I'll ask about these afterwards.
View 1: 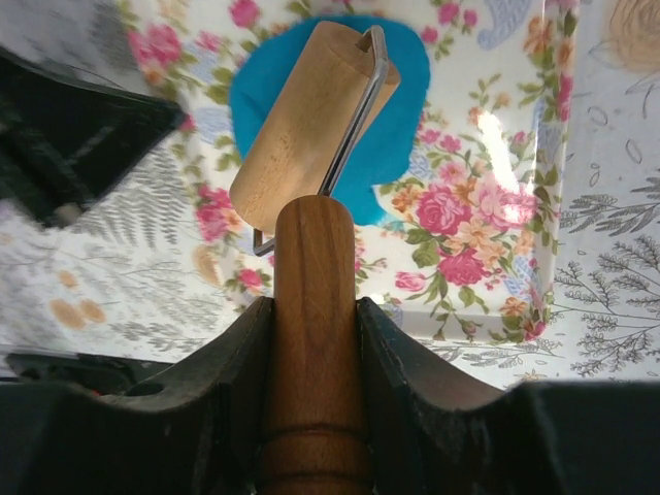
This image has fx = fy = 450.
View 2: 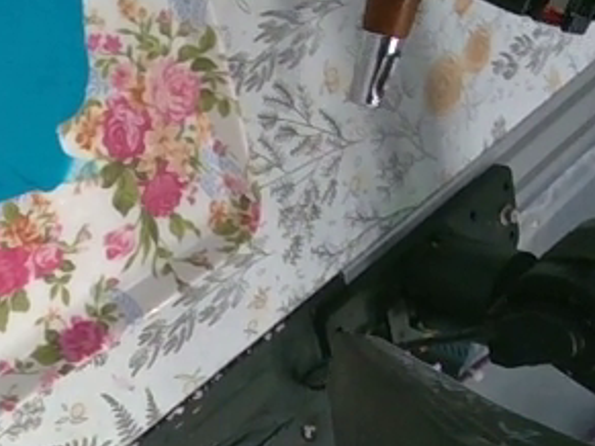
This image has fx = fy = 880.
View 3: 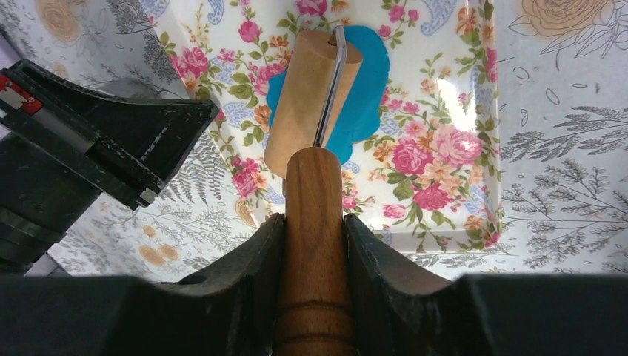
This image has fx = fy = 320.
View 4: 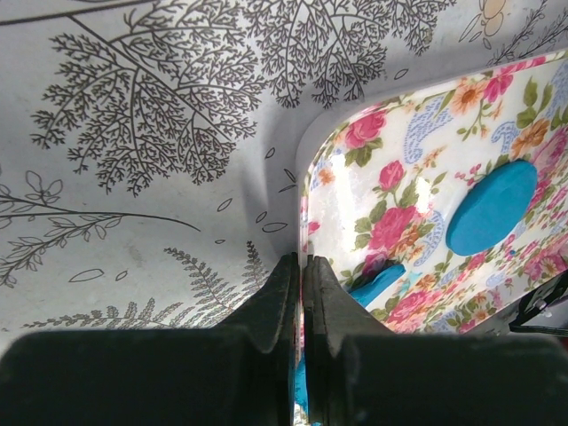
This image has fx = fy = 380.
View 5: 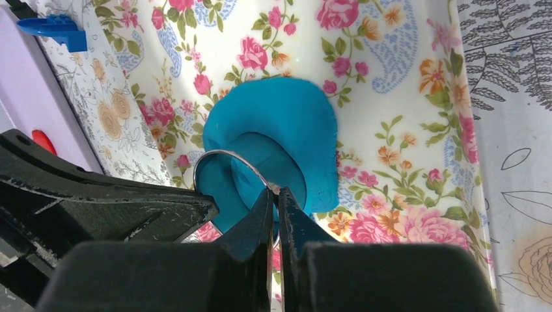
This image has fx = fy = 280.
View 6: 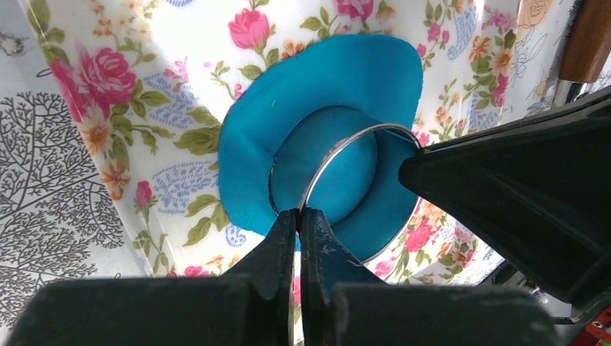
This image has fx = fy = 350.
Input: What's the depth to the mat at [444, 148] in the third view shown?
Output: In camera coordinates, the mat at [444, 148] in the third view shown has a depth of 23.1cm.
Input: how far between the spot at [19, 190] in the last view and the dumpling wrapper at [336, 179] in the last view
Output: A string stretched from the spot at [19, 190] in the last view to the dumpling wrapper at [336, 179] in the last view would measure 12.4cm.
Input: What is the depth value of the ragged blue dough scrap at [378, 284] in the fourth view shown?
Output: The ragged blue dough scrap at [378, 284] in the fourth view shown is at a depth of 17.9cm.
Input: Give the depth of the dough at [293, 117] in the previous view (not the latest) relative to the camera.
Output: Seen from the camera, the dough at [293, 117] in the previous view (not the latest) lies at a depth of 15.6cm.
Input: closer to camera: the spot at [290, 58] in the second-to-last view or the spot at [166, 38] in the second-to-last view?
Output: Of the spot at [290, 58] in the second-to-last view and the spot at [166, 38] in the second-to-last view, the shallower in depth is the spot at [290, 58] in the second-to-last view.
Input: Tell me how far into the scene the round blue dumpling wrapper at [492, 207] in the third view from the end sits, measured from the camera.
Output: Measured from the camera, the round blue dumpling wrapper at [492, 207] in the third view from the end is 19.1cm away.
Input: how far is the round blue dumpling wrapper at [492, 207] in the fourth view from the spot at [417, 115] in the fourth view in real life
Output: Between the spot at [417, 115] in the fourth view and the round blue dumpling wrapper at [492, 207] in the fourth view, the distance is 9.0cm.
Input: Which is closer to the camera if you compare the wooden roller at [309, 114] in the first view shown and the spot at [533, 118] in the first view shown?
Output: The nearer to the camera, of the wooden roller at [309, 114] in the first view shown and the spot at [533, 118] in the first view shown, is the wooden roller at [309, 114] in the first view shown.
